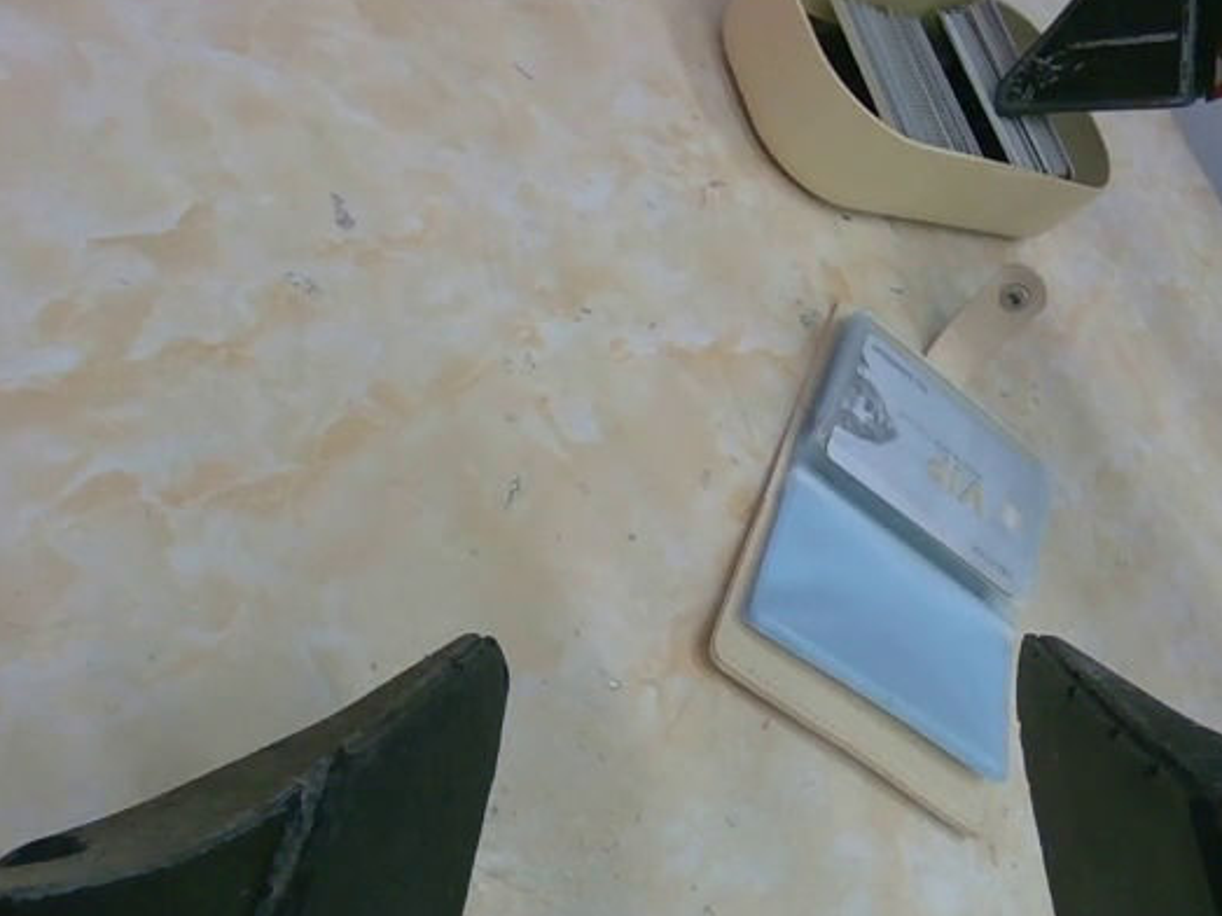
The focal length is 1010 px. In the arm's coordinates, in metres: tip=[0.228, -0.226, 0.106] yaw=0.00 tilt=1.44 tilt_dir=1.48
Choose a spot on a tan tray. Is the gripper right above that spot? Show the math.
Tan tray: at (875, 171)
Where the gripper would land: (504, 810)
Gap right in the picture ≈ 0.093 m
Gap up in the picture ≈ 0.236 m
Picture right, in the arm's axes = (cos(yaw), sin(yaw)) = (cos(0.00), sin(0.00)) = (1.000, 0.000)
Picture up, in the arm's axes = (-sin(yaw), cos(yaw)) = (0.000, 1.000)
Move = gap right * picture right + gap up * picture up = 0.093 * (1.000, 0.000) + 0.236 * (0.000, 1.000) = (0.093, 0.236) m
Goal = tip + move = (0.228, -0.226) + (0.093, 0.236) = (0.321, 0.010) m
Length of the move = sqrt(0.093^2 + 0.236^2) = 0.254 m
Lined up (within 0.02 m)? 0.254 >= 0.02, so no
